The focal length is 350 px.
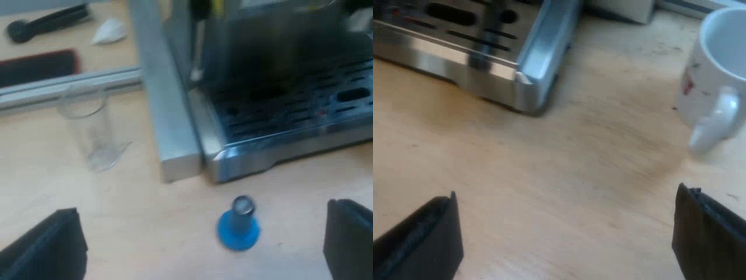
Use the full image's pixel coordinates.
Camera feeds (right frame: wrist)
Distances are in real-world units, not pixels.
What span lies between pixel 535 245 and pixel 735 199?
191mm

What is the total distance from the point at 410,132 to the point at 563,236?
18.1 cm

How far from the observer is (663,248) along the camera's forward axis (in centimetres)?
31.7

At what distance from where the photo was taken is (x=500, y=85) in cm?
33.1

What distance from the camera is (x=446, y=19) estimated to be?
345mm

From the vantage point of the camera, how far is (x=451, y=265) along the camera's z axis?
0.10m

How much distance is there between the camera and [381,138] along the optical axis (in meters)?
0.35

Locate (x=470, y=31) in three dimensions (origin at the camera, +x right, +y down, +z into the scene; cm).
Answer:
(-8.8, -10.8, 33.7)

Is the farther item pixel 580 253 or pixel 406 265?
pixel 580 253

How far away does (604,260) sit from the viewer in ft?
1.02

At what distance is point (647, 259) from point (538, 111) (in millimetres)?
179

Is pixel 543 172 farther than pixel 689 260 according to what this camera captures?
Yes

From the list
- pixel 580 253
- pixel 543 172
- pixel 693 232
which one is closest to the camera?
pixel 693 232

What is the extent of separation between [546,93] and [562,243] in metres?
0.15

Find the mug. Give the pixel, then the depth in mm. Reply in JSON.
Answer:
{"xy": [714, 63], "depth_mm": 275}

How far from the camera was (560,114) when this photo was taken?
0.37 meters

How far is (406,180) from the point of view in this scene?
1.097 feet

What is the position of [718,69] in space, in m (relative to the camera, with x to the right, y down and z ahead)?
(0.118, -0.059, 0.275)
